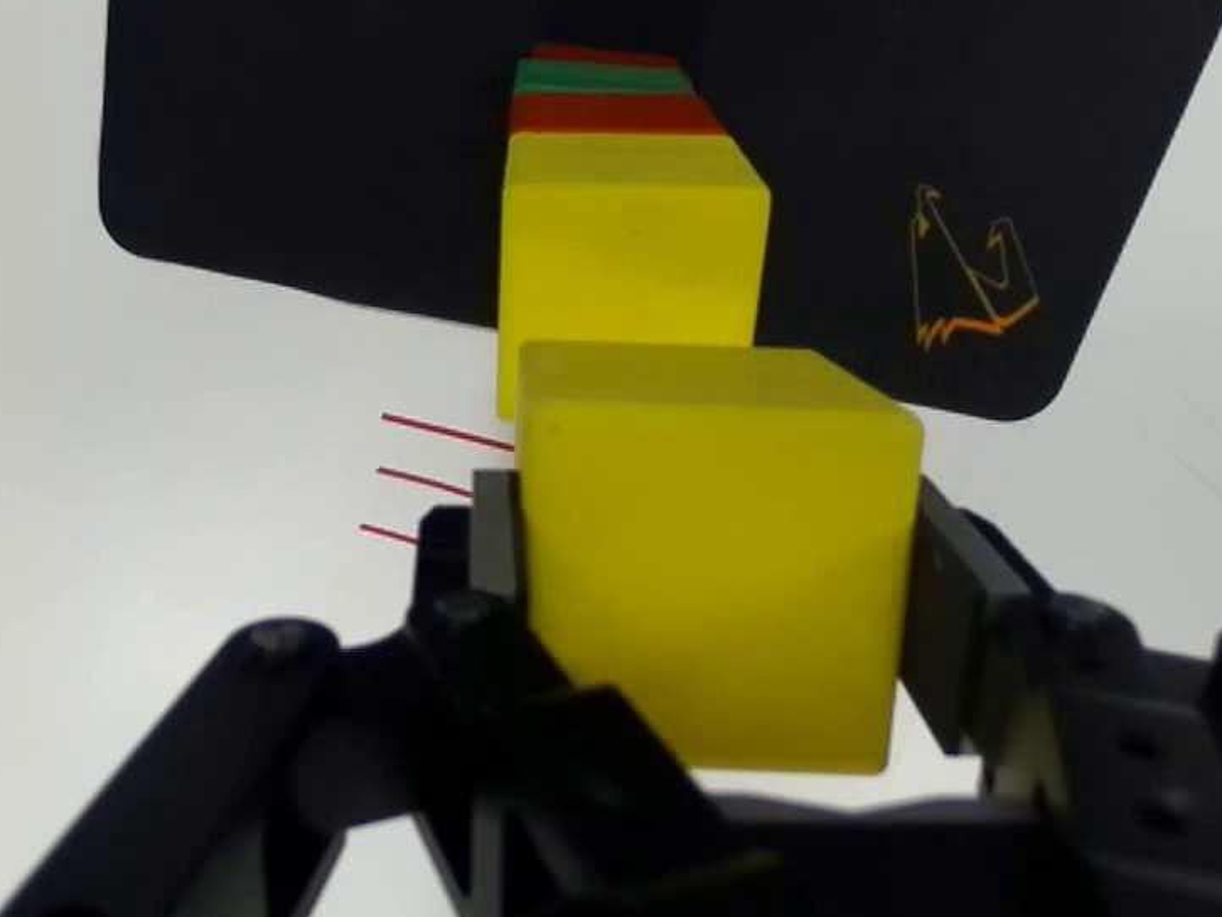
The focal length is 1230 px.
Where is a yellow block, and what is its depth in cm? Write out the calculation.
Location: (632, 209)
Edges: (502, 274), (761, 278)
Size in pixels = sqrt((761 - 502)**2 + (278 - 274)**2) = 259 px
Actual size ~ 4.7 cm
Depth = focal length * actual size / size in pixels = 1230 * 4.7 / 259 = 22.3 cm
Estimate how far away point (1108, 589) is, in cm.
49.2
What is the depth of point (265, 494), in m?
0.49
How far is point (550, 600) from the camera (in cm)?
16.1
